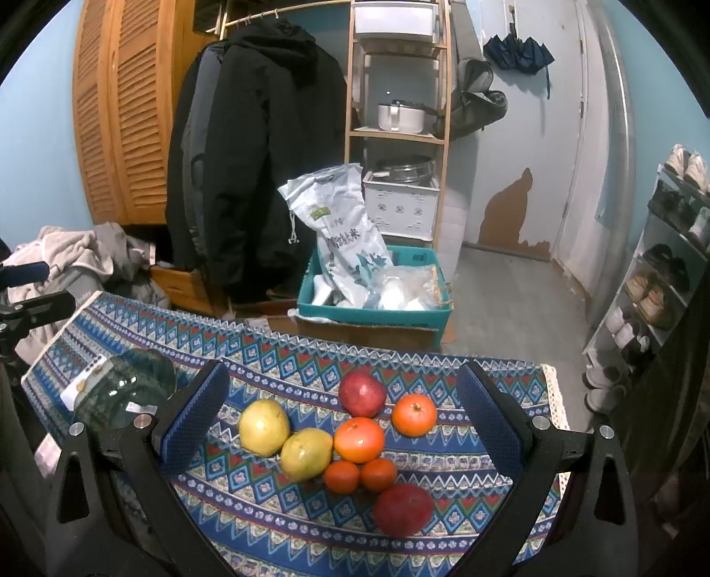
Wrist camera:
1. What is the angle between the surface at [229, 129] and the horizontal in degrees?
72
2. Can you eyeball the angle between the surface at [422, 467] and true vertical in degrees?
90
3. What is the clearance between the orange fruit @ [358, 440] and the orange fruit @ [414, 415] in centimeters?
3.0
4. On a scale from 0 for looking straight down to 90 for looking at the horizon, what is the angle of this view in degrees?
53
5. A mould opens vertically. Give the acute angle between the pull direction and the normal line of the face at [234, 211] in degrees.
78
